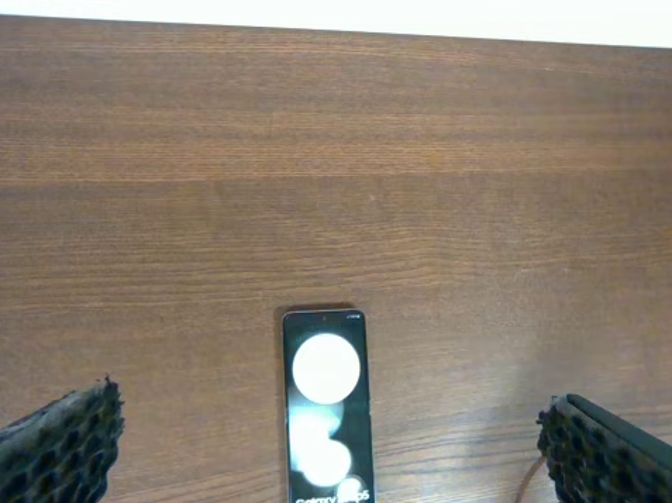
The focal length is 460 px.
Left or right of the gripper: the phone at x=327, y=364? left
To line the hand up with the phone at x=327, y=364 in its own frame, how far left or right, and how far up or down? 1.2 cm to the left / 17.9 cm down
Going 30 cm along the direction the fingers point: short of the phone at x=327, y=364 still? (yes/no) No
